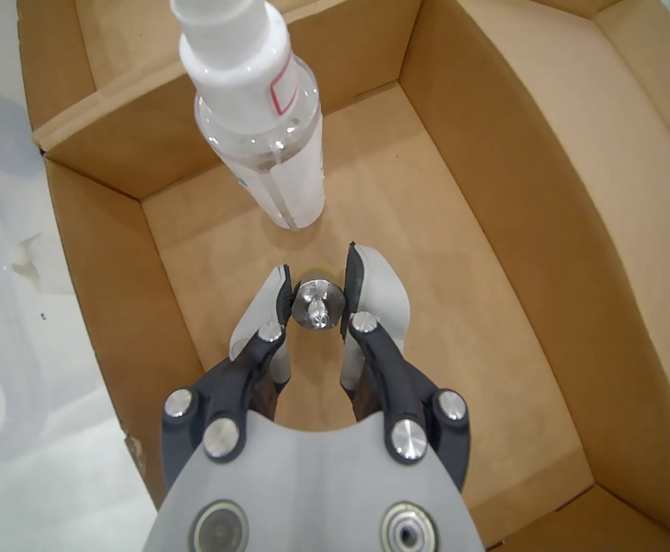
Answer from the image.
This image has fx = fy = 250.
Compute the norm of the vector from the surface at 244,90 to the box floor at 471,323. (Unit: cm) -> I'd say 16.5 cm.
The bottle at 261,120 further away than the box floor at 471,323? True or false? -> False.
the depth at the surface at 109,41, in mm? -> That's 185 mm.
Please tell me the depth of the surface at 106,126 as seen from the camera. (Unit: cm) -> About 11.4 cm.
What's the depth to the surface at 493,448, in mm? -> I'd say 145 mm.
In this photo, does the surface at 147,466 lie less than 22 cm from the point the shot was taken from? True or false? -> True.
